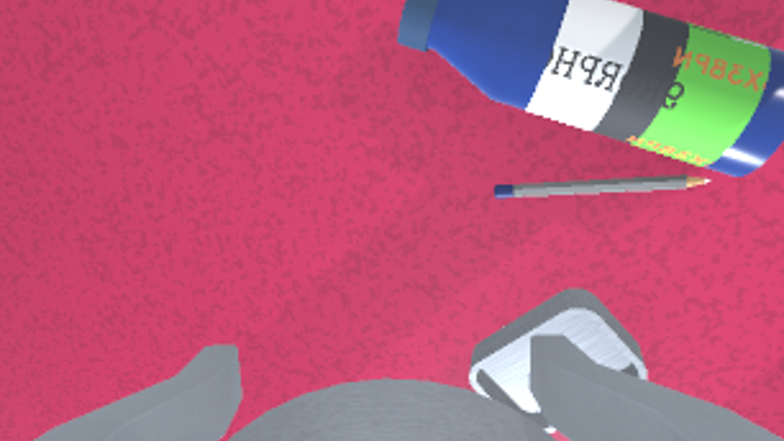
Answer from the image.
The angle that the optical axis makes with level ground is 64 degrees.
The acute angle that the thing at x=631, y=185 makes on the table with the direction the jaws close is 6 degrees.
